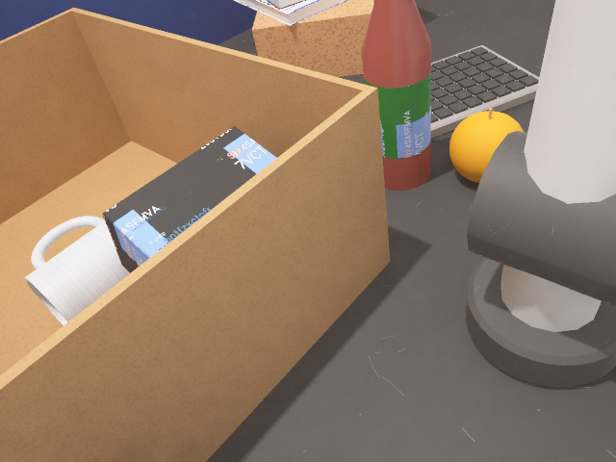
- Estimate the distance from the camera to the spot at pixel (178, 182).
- The spot at pixel (178, 182) appears at a camera distance of 38.8 centimeters.
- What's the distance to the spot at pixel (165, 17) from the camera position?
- Along the camera's viewing axis, the spot at pixel (165, 17) is 82.6 centimeters out.
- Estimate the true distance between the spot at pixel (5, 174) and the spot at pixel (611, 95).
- The direct distance between the spot at pixel (5, 174) and the spot at pixel (611, 95) works out to 57.5 centimeters.
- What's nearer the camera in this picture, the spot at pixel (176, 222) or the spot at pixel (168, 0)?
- Of the spot at pixel (176, 222) and the spot at pixel (168, 0), the camera is closer to the spot at pixel (176, 222).
